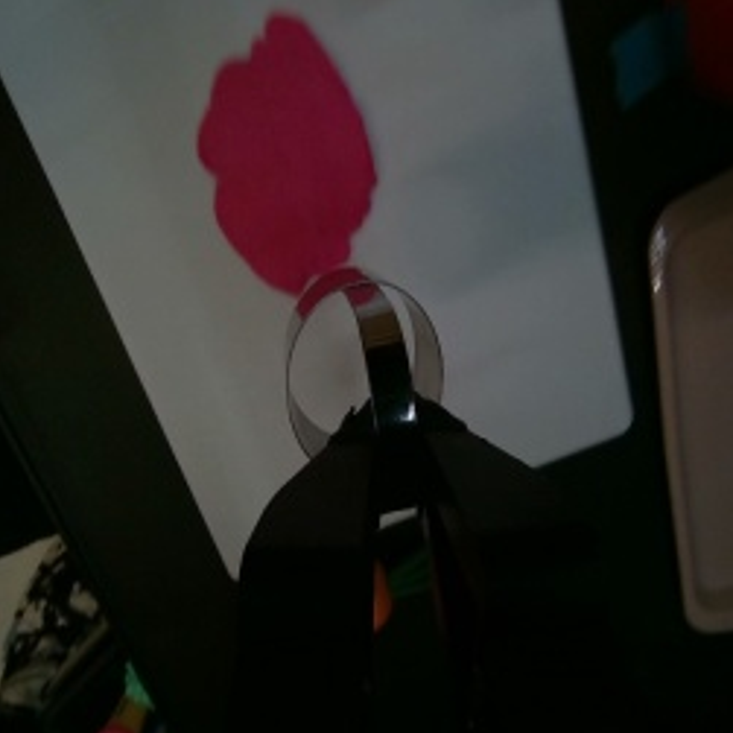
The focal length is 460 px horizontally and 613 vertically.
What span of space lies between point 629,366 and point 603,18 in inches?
5.32

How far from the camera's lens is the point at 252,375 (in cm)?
27.5

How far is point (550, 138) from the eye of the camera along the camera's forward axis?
231mm

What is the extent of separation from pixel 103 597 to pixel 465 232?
0.309m

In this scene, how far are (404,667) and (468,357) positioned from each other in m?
0.174

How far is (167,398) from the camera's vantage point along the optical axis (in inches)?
11.10

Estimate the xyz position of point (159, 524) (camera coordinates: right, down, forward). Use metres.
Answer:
(-0.140, 0.080, 0.306)

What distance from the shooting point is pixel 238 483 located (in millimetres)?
294

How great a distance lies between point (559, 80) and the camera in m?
0.225

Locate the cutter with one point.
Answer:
(360, 348)

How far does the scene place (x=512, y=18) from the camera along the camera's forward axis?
0.220 metres

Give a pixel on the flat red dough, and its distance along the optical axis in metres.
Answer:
[290, 144], 0.240 metres

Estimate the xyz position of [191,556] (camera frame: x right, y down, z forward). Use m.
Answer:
(-0.120, 0.097, 0.310)

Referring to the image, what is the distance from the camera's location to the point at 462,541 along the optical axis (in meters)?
0.081

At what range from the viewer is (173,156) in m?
0.245

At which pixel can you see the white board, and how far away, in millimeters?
(489,202), 241 millimeters

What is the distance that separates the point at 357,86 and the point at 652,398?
209 mm

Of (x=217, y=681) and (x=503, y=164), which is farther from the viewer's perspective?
(x=217, y=681)
